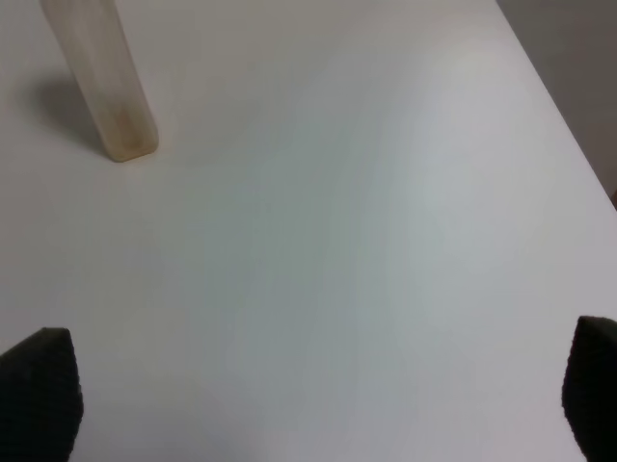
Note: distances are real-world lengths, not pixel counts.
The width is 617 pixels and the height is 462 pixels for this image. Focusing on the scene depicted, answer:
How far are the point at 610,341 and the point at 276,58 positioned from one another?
0.48 m

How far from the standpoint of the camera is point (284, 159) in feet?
1.51

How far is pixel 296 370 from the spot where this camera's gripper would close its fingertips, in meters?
0.24

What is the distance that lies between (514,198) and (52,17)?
13.18 inches

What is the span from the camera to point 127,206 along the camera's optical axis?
1.409 feet

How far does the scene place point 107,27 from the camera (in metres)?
0.37

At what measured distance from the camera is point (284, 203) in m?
0.43

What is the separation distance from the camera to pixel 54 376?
107 mm

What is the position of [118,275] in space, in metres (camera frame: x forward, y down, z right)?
(0.392, 0.028, -0.127)

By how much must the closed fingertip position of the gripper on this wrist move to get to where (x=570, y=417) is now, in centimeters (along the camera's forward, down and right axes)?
(0.2, 0.7, 5.0)

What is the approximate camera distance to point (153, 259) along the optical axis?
1.314 ft

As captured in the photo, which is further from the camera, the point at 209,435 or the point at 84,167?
the point at 84,167

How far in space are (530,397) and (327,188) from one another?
7.90 inches

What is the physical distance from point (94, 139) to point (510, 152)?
1.089 feet

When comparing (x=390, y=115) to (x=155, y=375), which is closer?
(x=155, y=375)

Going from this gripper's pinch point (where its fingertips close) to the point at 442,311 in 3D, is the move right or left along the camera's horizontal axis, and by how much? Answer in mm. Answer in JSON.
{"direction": "right", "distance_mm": 84}

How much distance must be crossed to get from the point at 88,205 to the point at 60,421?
34.4 cm

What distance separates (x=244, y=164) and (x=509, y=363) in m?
0.24

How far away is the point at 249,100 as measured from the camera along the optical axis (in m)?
0.50

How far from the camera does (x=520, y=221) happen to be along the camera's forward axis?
0.42m

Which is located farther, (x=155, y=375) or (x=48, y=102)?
(x=48, y=102)

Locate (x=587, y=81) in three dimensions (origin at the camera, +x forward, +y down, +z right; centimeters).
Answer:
(103.1, -27.0, 49.4)

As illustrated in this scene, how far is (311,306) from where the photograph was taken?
0.38 meters

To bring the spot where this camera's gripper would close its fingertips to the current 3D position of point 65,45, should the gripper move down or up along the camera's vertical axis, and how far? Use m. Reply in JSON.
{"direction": "up", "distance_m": 0.151}

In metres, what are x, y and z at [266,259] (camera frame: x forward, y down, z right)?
(0.401, 0.017, -0.028)
